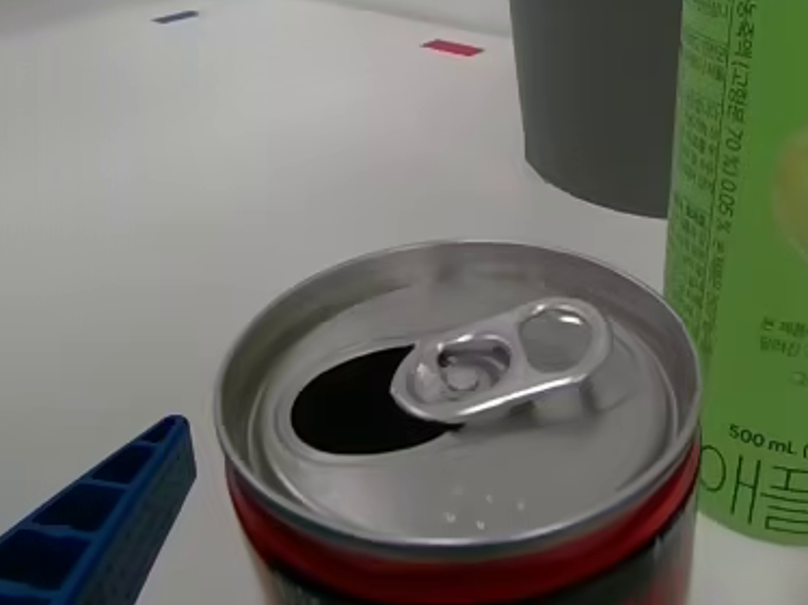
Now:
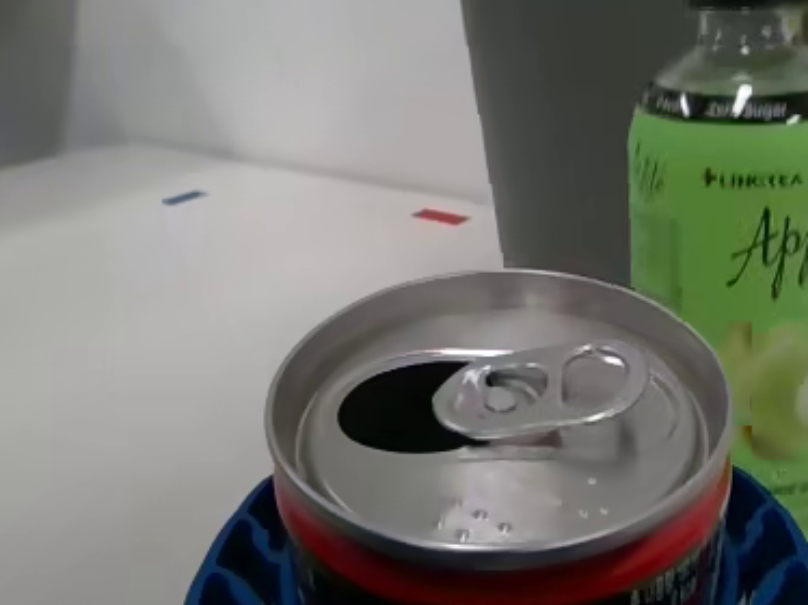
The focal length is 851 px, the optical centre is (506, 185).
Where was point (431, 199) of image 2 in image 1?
[443, 30]
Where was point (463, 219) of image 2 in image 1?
[478, 50]
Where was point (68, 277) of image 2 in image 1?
[39, 86]
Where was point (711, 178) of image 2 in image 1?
out of view
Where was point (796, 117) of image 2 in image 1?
out of view
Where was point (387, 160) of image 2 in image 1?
out of view
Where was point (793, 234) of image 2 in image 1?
out of view
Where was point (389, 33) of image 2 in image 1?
out of view
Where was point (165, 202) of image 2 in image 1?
[155, 19]
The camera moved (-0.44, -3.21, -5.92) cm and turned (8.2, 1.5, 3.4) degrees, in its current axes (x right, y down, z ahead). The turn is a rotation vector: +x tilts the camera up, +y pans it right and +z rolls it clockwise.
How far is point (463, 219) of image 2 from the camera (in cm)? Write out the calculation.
In image 1: (478, 50)
Lens distortion: small
With the camera's turn undone = (478, 50) rotated by (-8.2, -1.5, -3.4) degrees = (452, 175)
Parallax in y = 175 - 219 = -44 px
Pixels from centre = 175 - 185 = -10 px
Depth = (focal length * move down - pixels from centre * move ahead) / parallax = (851 * (-3.21) - (-10) * (-5.92)) / (-44) = (-2731.71 - 59.2) / (-44) = -2790.91 / (-44) = 63.4 cm
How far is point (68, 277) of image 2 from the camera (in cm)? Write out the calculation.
In image 1: (39, 86)
Lens distortion: small
With the camera's turn undone = (39, 86) rotated by (-8.2, -1.5, -3.4) degrees = (10, 236)
Parallax in x = 10 - 68 = -58 px
Pixels from centre = 10 - 506 = -496 px
Depth = (focal length * move right - pixels from centre * move ahead) / parallax = (851 * (-0.44) - (-496) * (-5.92)) / (-58) = (-374.44 - 2936.32) / (-58) = -3310.76 / (-58) = 57.1 cm
